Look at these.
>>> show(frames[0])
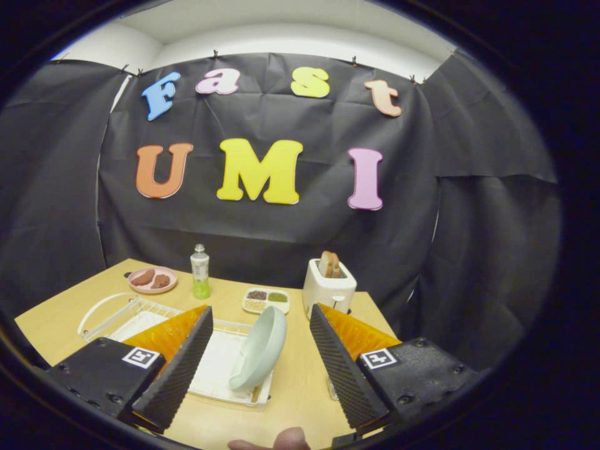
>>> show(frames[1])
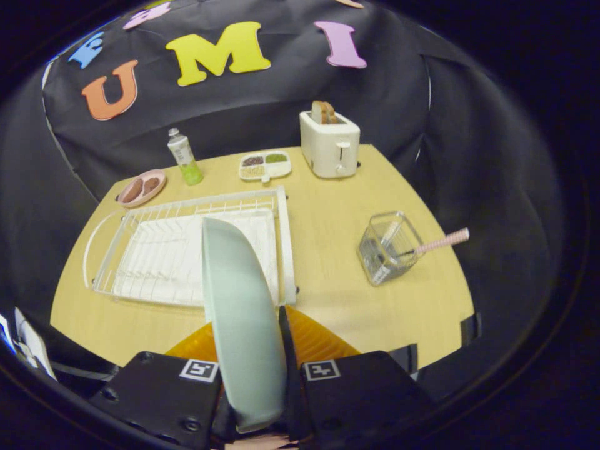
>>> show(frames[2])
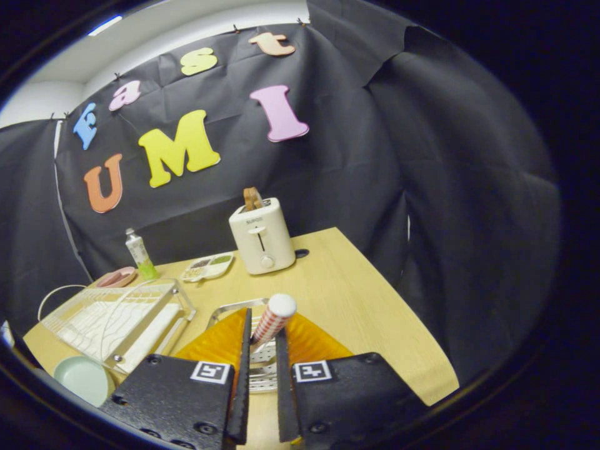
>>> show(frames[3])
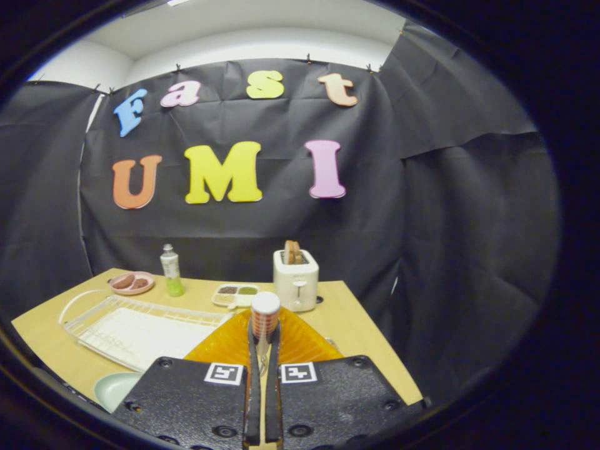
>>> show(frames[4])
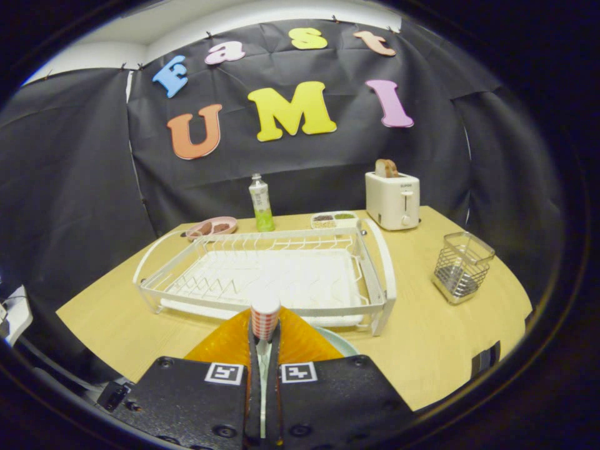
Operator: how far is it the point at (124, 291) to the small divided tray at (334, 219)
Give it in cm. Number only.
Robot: 70.0
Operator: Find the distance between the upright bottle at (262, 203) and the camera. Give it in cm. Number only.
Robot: 63.1
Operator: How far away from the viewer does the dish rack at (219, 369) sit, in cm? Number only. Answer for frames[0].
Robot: 30.1
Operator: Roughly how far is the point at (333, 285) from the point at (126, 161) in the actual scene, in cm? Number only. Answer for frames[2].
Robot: 95.2
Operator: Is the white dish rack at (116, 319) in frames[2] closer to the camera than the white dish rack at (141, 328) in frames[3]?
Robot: Yes
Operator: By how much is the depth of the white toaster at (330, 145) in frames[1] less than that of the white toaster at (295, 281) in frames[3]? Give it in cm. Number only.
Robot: 7.7
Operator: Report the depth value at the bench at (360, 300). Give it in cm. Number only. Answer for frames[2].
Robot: 27.9
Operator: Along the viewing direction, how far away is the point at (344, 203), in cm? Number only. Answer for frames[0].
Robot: 78.7
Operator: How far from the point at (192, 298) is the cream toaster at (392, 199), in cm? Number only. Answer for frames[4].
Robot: 55.2
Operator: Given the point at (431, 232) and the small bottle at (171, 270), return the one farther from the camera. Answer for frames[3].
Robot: point at (431, 232)
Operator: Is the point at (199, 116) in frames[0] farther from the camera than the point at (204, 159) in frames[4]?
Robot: No
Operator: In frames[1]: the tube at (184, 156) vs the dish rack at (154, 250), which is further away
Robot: tube
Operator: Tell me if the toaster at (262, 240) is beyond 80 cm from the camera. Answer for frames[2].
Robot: No
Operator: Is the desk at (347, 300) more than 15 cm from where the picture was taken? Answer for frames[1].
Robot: Yes
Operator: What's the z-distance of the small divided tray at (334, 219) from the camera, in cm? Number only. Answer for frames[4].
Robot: 68.8
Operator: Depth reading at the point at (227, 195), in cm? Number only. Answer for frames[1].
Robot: 39.7
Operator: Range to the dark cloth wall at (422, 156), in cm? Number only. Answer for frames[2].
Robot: 49.8
